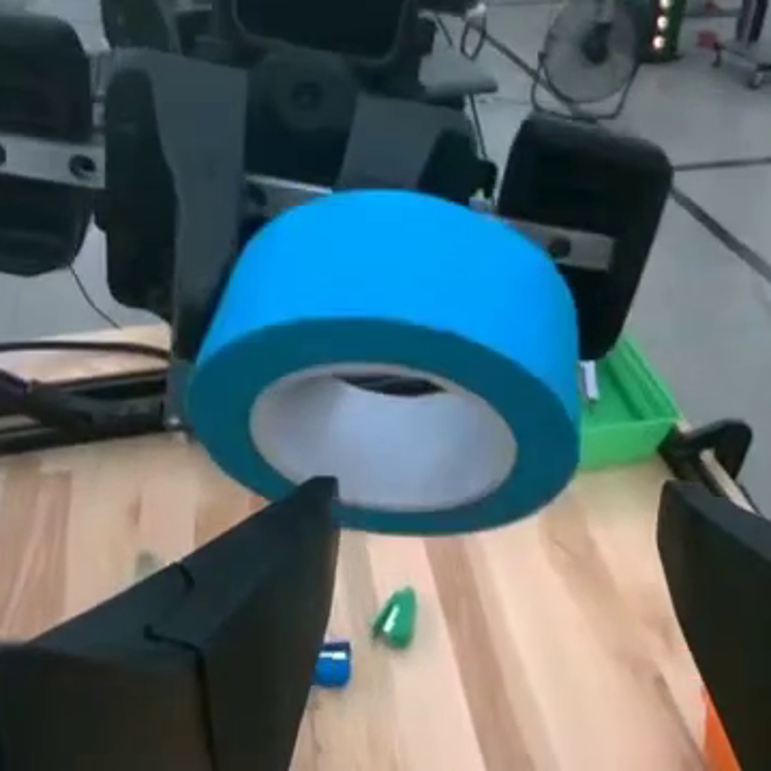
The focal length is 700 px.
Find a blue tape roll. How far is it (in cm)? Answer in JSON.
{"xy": [388, 285], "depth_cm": 8.7}
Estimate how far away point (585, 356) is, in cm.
20.4
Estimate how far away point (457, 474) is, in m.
0.118
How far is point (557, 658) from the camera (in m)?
0.471
